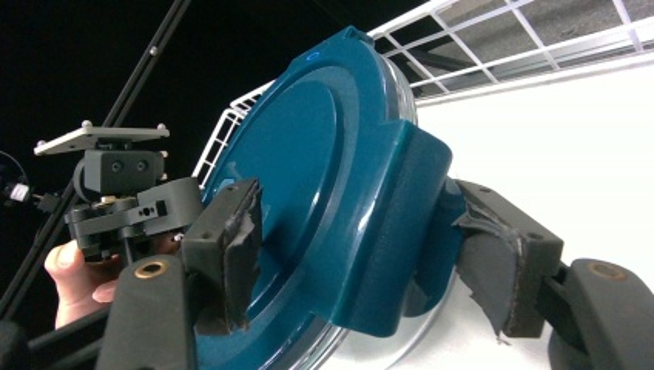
Q: From the camera, how far is the spot at pixel (344, 285)? Use m.
A: 0.077 metres
Q: How distant is the spot at pixel (216, 65) from the spot at pixel (51, 100)? Use m.
A: 0.449 metres
Q: Depth reading at the spot at pixel (114, 59)? Use m.
A: 0.909 metres
Q: Please report the distance between the lens and the spot at pixel (400, 141). Use m.
A: 0.081 metres
Q: Less than 0.066 metres from the camera: is that where the spot at pixel (463, 196) is?
A: No
Q: Going by depth from the camera, is the spot at pixel (216, 65) the nearer one relative to the spot at pixel (611, 164)?
A: No
Q: Give me the range from the camera to the spot at pixel (51, 100). Use m.
A: 0.863 metres
